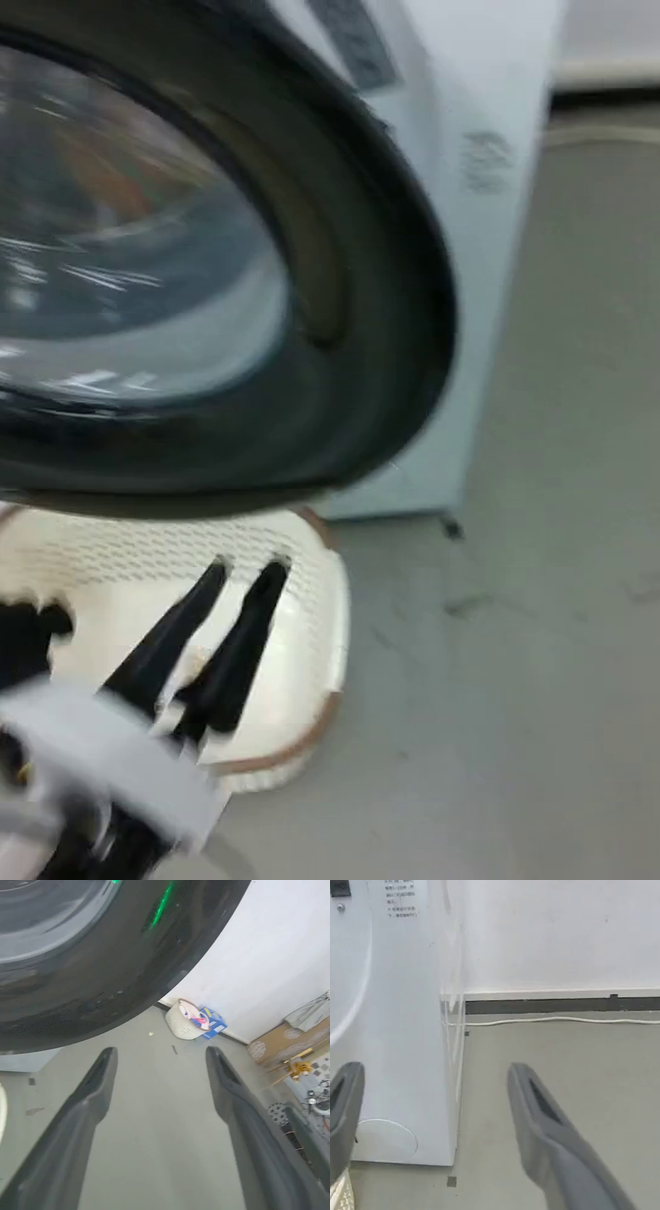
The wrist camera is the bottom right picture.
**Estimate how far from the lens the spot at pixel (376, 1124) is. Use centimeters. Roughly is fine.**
55 centimeters.

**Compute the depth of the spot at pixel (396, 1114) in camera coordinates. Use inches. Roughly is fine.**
21 inches.

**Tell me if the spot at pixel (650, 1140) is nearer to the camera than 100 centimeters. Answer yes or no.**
Yes.

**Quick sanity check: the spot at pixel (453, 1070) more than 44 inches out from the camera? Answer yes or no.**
No.

